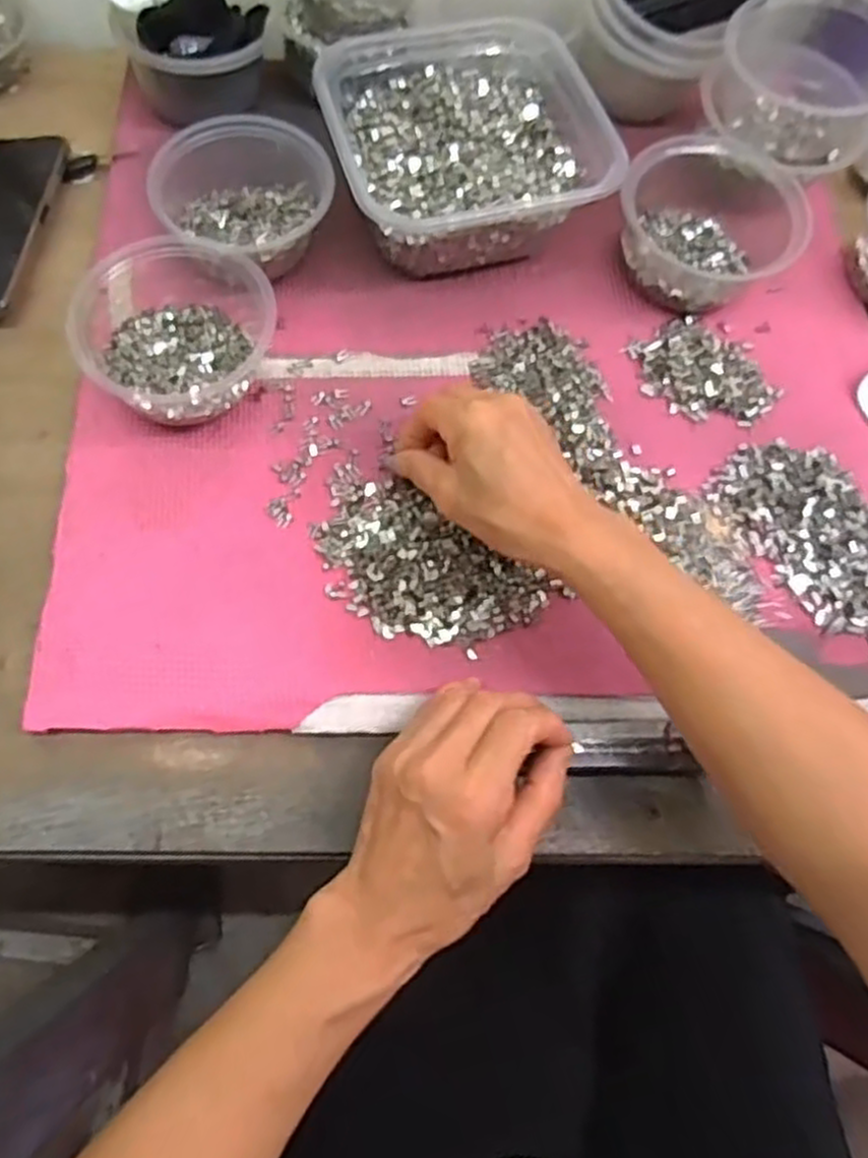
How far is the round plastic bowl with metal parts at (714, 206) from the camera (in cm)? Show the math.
Edges: (621, 224), (812, 223)
True size ≈ 12.7 cm
Size in the image = √((812 − 621)² + (224 − 223)²) = 191 px
Focal length ≈ 790 px
Depth = focal length × true size ÷ size in the image = 790 × 12.7 ÷ 191 = 52.5 cm
